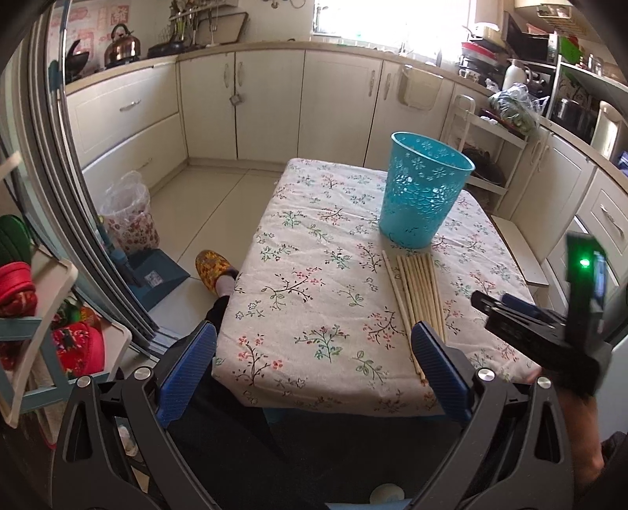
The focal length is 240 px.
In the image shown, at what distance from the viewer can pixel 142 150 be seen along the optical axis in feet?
3.023

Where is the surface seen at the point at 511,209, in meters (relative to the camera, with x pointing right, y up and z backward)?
(0.981, 0.221, -0.879)

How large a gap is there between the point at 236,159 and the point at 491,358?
1482 millimetres

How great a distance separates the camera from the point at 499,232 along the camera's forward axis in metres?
0.760

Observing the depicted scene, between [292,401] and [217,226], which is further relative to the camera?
[217,226]

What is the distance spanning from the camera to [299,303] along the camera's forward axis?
0.282 meters

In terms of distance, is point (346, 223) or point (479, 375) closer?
point (479, 375)

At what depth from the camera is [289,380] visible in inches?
8.40

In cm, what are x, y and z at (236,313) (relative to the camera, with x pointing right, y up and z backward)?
(-8.7, -6.7, -26.0)

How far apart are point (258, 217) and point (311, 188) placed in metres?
0.665

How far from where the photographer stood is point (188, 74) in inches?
37.09

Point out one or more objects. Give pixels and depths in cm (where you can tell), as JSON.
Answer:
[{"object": "shelf rack", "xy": [39, 314]}, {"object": "upright turquoise openwork basket", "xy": [424, 196], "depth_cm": 30.2}, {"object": "blue dustpan", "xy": [157, 283]}, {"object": "yellow slipper", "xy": [214, 269], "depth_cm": 70.0}, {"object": "bagged bin", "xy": [126, 220], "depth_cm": 68.1}, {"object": "flowered tablecloth", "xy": [306, 283], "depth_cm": 30.6}]

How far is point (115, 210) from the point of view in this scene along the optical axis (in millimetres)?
668

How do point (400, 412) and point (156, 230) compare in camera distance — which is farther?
point (156, 230)

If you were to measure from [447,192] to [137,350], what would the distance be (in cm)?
66.9

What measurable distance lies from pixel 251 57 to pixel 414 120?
88.7 centimetres

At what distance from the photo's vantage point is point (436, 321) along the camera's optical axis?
0.898 feet

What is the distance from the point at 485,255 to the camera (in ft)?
1.256
